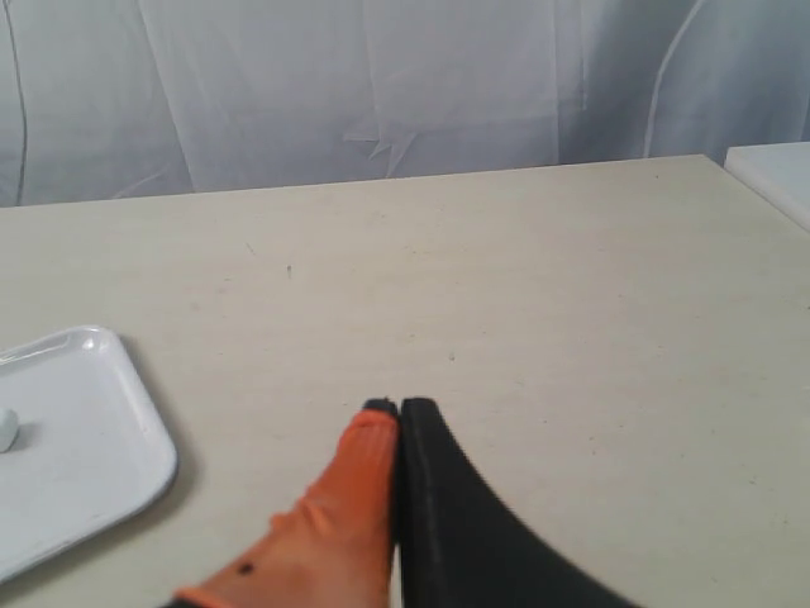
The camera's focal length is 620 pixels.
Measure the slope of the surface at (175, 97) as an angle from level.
89 deg.
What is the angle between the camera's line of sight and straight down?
56 deg.
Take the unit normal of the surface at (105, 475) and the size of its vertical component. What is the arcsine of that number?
89 deg.
